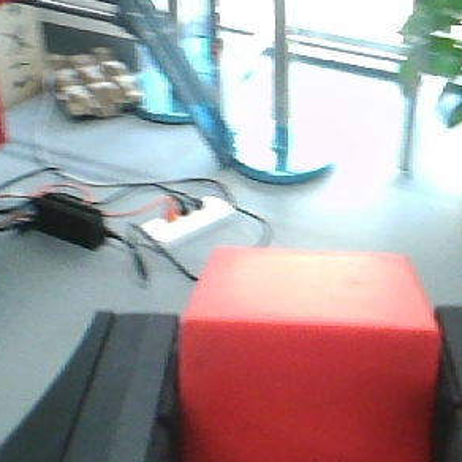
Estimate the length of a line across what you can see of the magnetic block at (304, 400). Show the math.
Physical size: about 3.1 cm
Opposite edges: (180, 399), (432, 402)
Apparent size = sqrt((432 - 180)^2 + (402 - 399)^2) = 252 px
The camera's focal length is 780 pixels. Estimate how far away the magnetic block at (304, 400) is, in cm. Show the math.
Depth = focal length * physical size / apparent size = 780 * 3.1 / 252 = 9.6 cm
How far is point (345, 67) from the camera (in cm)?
271.2
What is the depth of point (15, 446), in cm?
8.4
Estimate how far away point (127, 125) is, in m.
2.32
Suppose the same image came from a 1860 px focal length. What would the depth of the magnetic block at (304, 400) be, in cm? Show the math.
Depth = focal length * physical size / apparent size = 1860 * 3.1 / 252 = 22.9 cm
